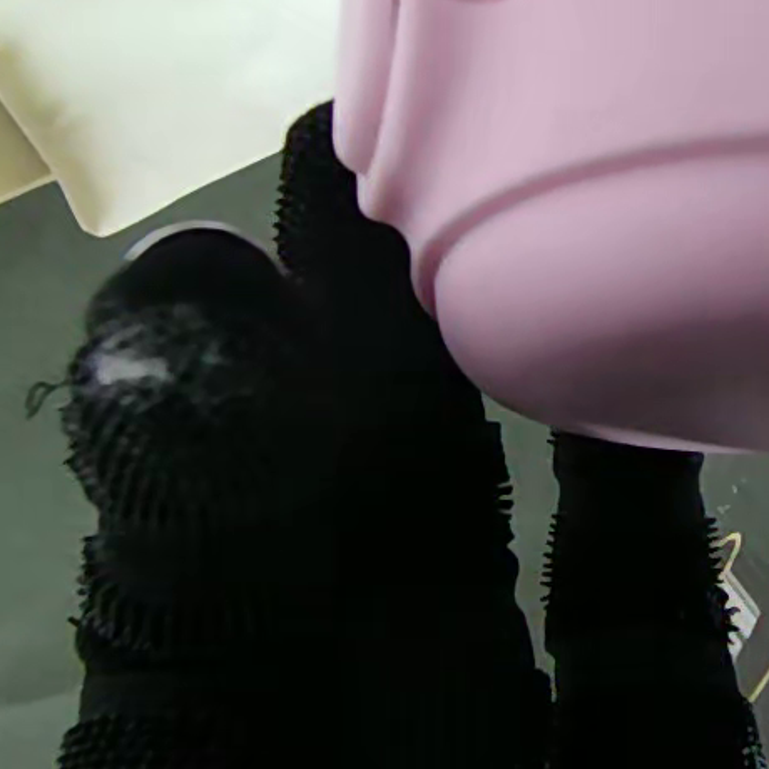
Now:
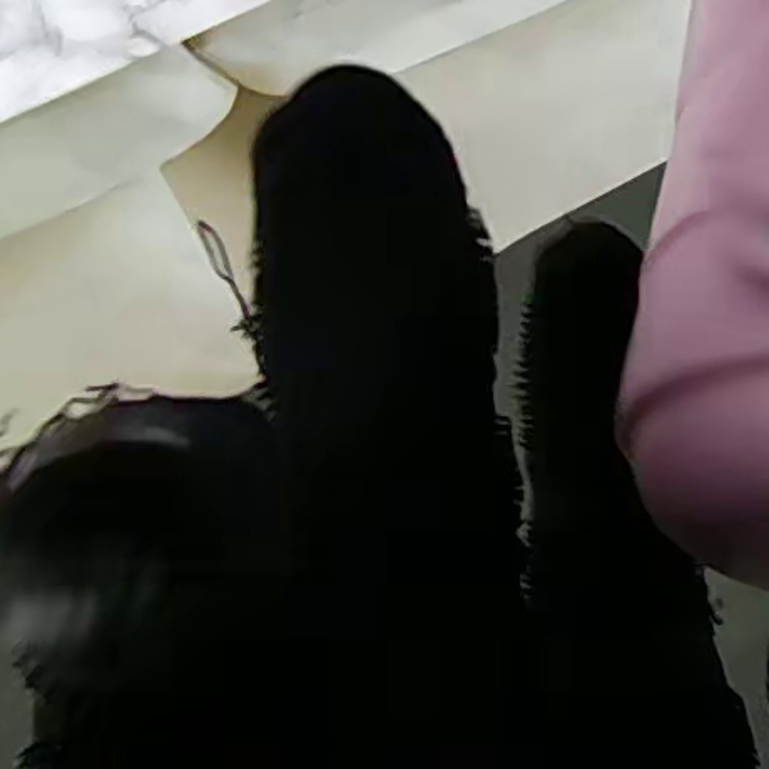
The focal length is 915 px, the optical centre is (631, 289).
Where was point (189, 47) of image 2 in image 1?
out of view
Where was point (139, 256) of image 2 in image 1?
out of view
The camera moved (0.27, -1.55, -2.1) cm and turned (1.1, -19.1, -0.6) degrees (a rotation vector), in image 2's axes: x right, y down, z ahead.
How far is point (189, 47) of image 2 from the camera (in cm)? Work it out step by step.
In image 1: out of view, so can't triangulate
Depth ~ 58.1 cm
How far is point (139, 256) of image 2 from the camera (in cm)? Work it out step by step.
In image 1: out of view, so can't triangulate
Depth ~ 55.8 cm
